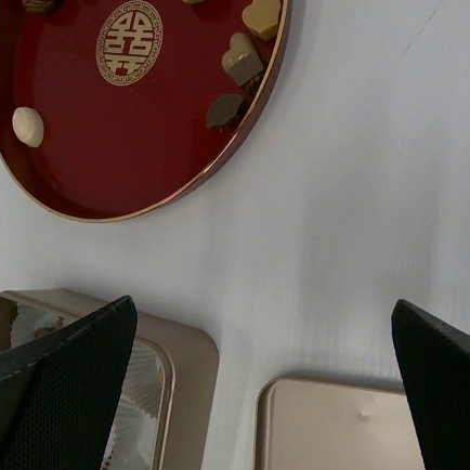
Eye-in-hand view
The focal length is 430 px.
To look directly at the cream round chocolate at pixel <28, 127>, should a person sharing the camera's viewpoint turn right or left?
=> left
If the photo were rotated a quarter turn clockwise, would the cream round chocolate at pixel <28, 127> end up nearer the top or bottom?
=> top
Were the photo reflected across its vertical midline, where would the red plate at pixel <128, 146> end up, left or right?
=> right
